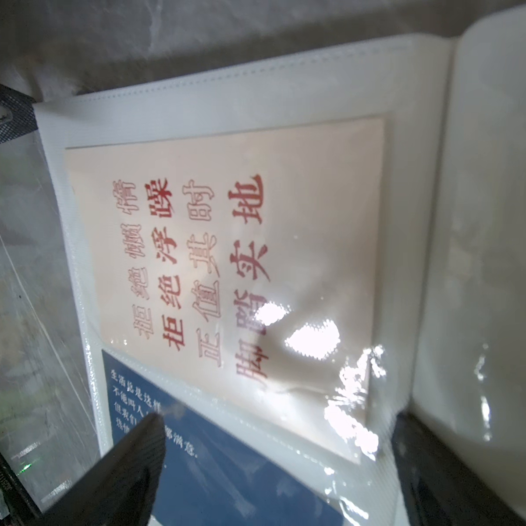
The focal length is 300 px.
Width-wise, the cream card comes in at 89 mm.
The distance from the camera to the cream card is 91 mm.
